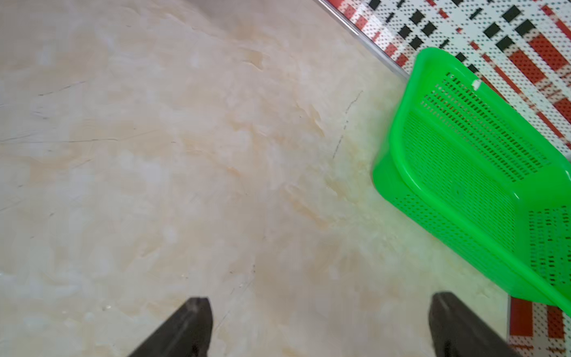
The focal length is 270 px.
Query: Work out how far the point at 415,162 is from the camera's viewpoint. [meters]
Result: Its depth is about 0.440 meters.
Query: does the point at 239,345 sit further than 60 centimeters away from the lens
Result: no
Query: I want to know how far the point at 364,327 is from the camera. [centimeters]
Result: Its depth is about 31.6 centimeters.
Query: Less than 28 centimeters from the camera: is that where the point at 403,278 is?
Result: no
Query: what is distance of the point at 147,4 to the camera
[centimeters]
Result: Around 37.8 centimeters.
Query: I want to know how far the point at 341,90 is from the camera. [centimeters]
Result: About 45.6 centimeters from the camera.
